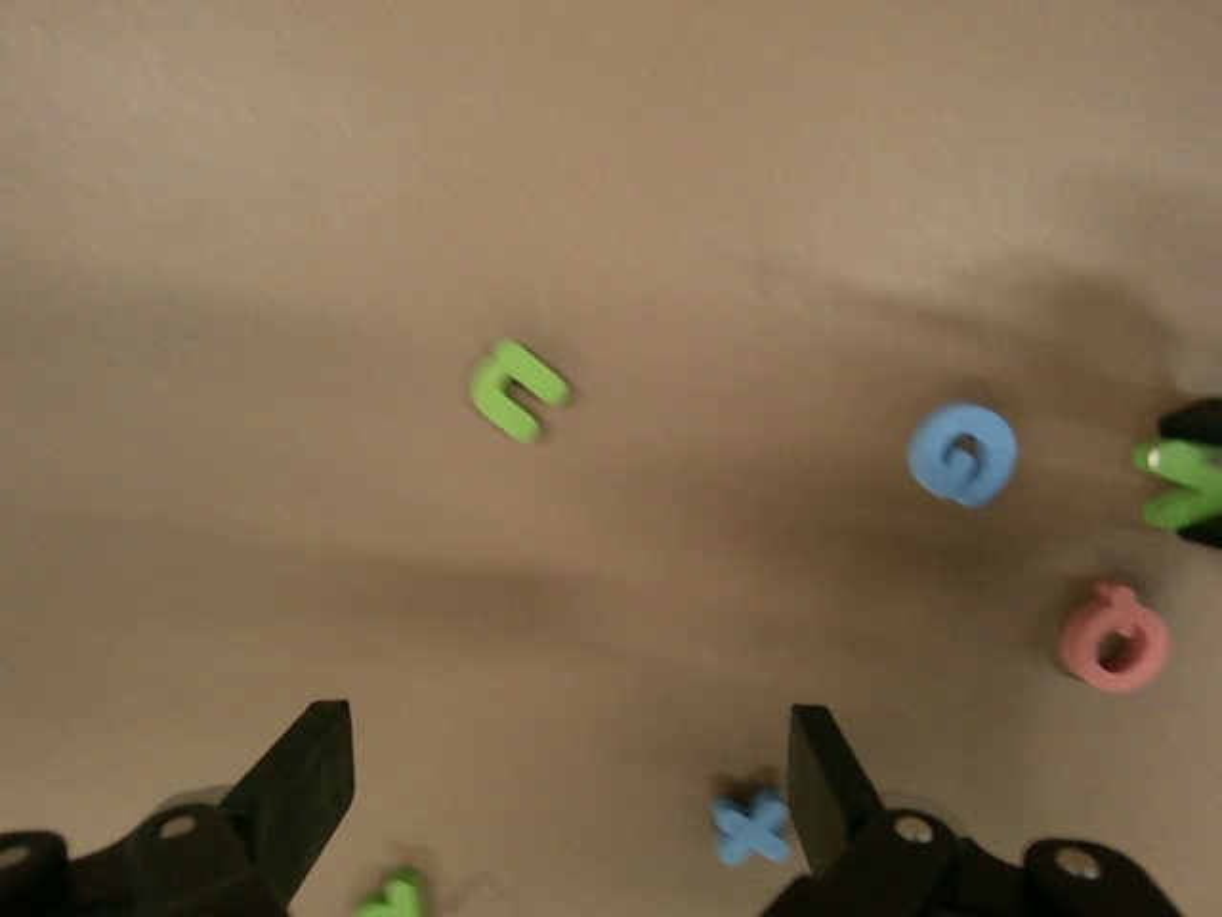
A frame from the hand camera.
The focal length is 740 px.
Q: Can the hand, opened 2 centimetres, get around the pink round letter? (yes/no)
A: No.
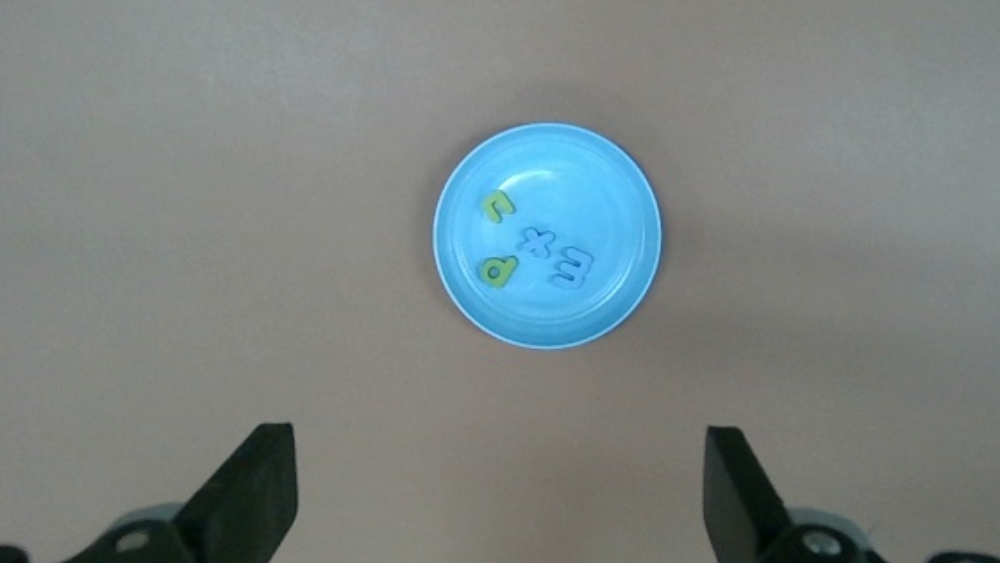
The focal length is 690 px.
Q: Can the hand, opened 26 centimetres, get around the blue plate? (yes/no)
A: Yes.
